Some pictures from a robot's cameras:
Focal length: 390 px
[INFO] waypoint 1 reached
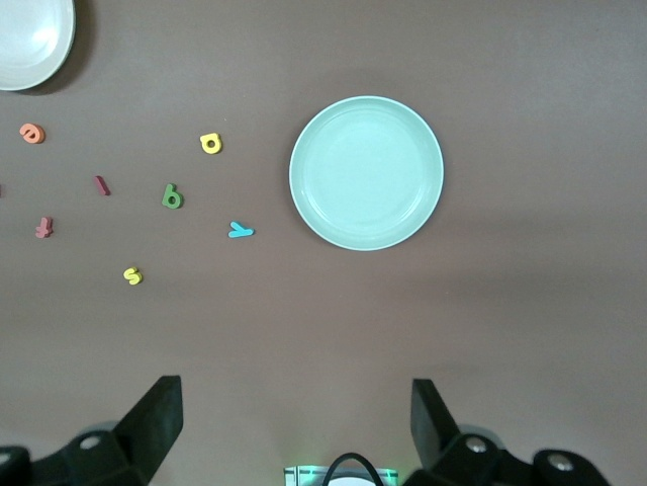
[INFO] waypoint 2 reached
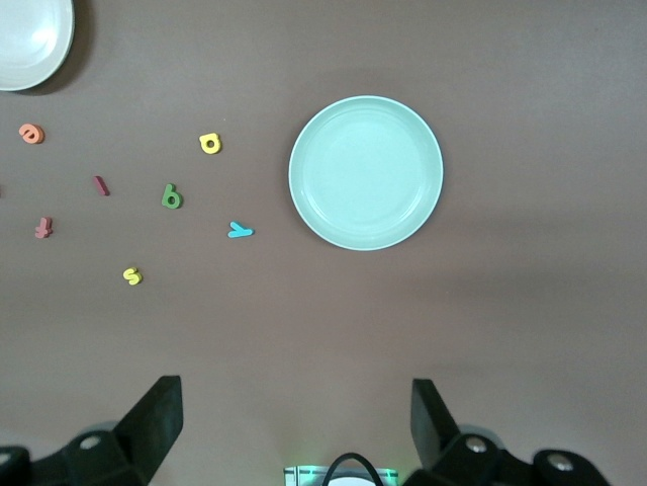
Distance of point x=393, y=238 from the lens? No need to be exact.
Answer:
21 inches
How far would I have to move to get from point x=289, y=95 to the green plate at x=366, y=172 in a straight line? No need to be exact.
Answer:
6 inches
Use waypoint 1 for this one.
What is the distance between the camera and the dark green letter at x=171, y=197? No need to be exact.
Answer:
22 inches
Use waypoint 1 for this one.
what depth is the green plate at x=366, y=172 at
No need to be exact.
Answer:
21 inches
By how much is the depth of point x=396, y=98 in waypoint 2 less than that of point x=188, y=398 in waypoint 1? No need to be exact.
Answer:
6 inches
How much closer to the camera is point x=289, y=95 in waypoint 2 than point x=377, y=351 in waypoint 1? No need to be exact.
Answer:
4 inches
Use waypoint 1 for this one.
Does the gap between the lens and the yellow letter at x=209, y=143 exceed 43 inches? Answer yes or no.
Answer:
No
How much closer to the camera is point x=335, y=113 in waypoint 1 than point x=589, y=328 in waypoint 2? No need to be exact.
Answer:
3 inches
